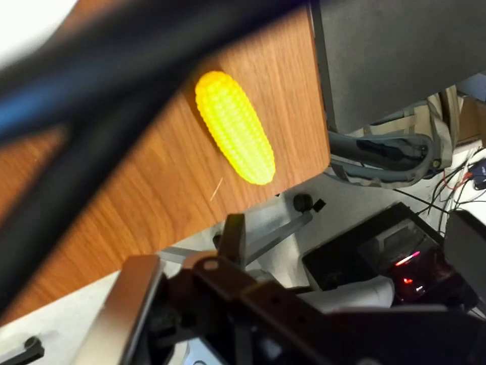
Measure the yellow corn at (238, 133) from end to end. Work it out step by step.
True span: about 8.9 cm
Edge pixels: (206, 73), (265, 183)
Span in the image = sqrt((265 - 206)^2 + (183 - 73)^2) = 125 px
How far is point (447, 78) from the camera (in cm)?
39.8
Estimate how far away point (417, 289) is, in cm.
135.1
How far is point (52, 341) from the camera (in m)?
1.14
